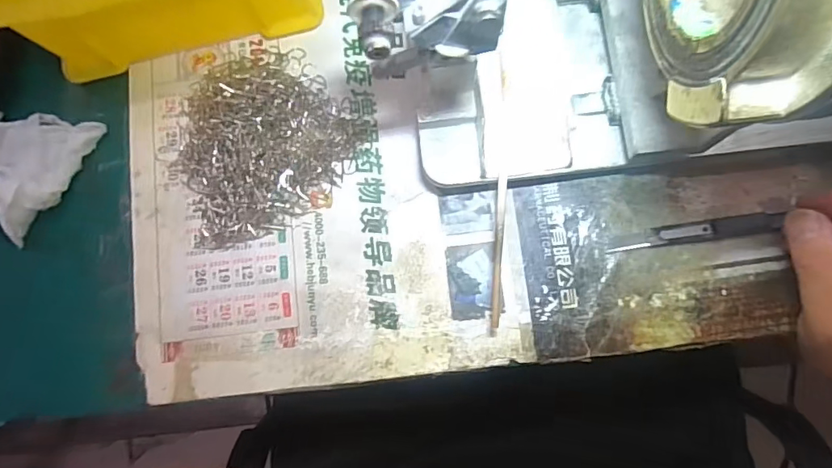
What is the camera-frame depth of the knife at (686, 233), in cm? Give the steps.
Opposite edges: (608, 250), (782, 228)
Physical span parallel to the image plane ≈ 10.4 cm
Apparent span = sqrt((782 - 608)^2 + (250 - 228)^2) = 175 px
Focal length ≈ 490 px
Distance from the camera = focal length * physical span / apparent span = 490 * 10.4 / 175 = 29.1 cm
